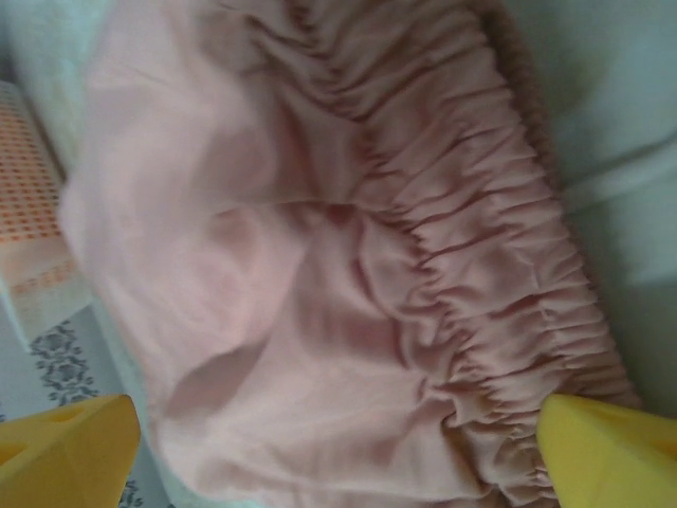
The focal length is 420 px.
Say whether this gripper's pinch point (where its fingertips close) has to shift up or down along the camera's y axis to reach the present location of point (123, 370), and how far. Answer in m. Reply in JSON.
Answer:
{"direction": "down", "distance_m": 0.147}

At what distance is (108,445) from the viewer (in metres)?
0.082

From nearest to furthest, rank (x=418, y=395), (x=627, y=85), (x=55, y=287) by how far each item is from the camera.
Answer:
1. (x=627, y=85)
2. (x=418, y=395)
3. (x=55, y=287)

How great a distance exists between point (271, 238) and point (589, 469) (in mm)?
95

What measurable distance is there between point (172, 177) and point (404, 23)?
10.5 centimetres

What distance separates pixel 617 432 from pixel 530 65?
7.5 centimetres

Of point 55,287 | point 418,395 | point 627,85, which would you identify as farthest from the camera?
point 55,287

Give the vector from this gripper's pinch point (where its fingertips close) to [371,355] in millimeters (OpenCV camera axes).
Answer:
(8, -9, 20)

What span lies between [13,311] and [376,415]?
20.38 inches

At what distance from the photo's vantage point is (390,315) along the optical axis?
11.1 centimetres

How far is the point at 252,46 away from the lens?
0.116 metres

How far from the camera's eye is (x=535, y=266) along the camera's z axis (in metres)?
0.092

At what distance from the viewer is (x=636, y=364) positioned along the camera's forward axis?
92 mm

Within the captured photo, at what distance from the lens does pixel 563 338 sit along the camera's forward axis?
0.091 m

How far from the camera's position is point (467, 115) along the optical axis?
0.307ft

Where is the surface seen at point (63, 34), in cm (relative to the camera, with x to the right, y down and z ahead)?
(-23.2, -18.9, 34.8)

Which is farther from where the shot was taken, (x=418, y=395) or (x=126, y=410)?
(x=418, y=395)

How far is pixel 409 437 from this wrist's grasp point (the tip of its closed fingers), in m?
0.034

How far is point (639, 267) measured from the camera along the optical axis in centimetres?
8.6

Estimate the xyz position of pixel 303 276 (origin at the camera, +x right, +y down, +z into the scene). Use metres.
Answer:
(-0.010, 0.005, 0.122)

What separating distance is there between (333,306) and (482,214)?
4.7cm

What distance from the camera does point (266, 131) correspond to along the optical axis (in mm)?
119

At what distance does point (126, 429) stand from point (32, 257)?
0.476 meters

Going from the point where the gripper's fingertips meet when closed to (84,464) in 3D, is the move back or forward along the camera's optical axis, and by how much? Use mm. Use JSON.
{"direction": "back", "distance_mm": 19}

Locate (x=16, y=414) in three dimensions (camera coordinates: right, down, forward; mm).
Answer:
(-538, 260, 686)

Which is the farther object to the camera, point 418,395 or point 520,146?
point 418,395
